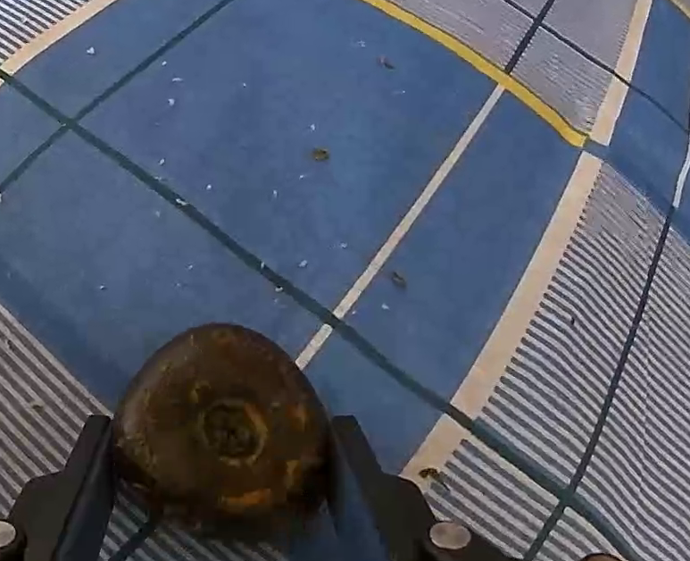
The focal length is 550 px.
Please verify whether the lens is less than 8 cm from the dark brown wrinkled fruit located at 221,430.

No

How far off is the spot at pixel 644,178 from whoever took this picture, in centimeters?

Around 17 cm.

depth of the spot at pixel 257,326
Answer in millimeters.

Approximately 130 mm.

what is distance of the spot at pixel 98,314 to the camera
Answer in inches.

Its depth is about 5 in.

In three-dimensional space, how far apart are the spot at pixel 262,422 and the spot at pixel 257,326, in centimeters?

My estimate is 3 cm.

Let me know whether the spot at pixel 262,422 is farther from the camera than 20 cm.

No

